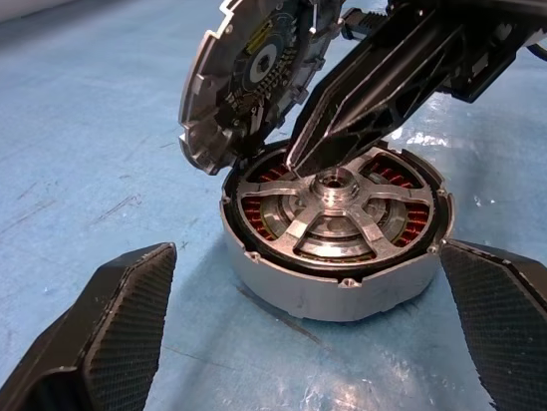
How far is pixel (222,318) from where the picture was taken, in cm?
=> 15.3 cm.
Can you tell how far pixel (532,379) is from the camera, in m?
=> 0.066 m.
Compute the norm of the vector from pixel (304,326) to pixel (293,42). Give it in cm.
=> 10.7 cm.
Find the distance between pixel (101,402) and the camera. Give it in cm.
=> 6.3 cm.
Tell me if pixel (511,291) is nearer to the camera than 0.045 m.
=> No.
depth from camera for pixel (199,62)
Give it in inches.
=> 4.5 in.
